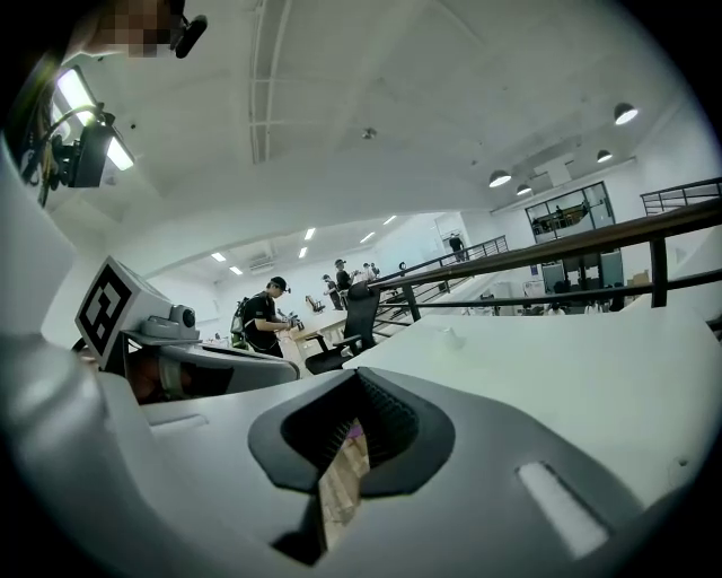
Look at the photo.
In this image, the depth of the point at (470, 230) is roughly 4.82 m.
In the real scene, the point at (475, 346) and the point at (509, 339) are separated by 0.12 m, point to point.
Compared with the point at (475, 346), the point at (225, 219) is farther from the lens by 1.40 m.
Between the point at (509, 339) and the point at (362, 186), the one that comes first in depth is the point at (509, 339).
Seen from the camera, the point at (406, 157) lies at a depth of 2.99 m.
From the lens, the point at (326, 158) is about 2.42 m away.
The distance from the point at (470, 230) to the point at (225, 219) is 6.25 m.
